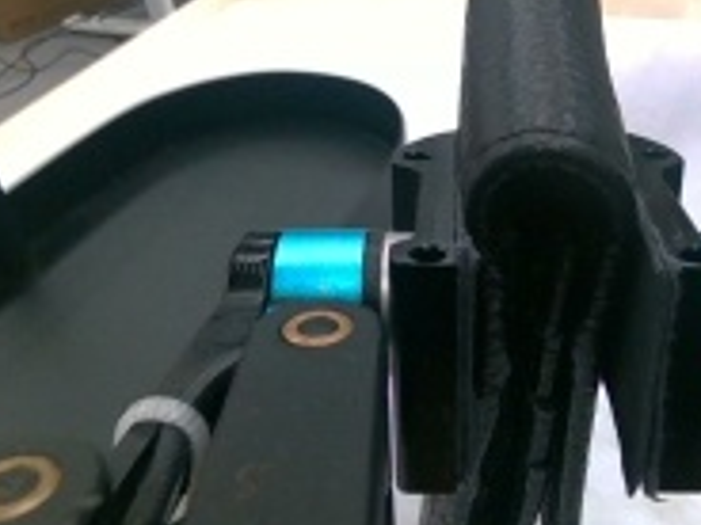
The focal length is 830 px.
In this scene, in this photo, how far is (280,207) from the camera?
0.381m

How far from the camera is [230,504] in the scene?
0.183 ft

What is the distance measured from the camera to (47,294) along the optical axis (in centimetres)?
35.5

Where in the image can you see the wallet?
[535, 24]

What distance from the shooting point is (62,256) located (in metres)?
0.376

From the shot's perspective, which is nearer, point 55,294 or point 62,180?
point 55,294

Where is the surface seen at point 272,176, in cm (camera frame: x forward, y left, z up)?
(40.2, 3.6, 4.2)

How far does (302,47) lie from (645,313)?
47.7 centimetres

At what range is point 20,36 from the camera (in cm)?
245.7

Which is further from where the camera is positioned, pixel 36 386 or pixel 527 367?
pixel 36 386

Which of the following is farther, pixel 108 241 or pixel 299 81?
pixel 299 81

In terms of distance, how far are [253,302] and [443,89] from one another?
1.242 ft

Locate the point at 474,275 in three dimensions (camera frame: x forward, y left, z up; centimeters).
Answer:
(8.2, -1.2, -0.1)

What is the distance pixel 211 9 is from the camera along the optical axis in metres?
0.658

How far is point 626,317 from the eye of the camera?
8.3 centimetres

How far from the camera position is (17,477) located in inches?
2.41

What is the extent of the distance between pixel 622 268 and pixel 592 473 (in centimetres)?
17.4

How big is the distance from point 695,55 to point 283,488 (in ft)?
1.467
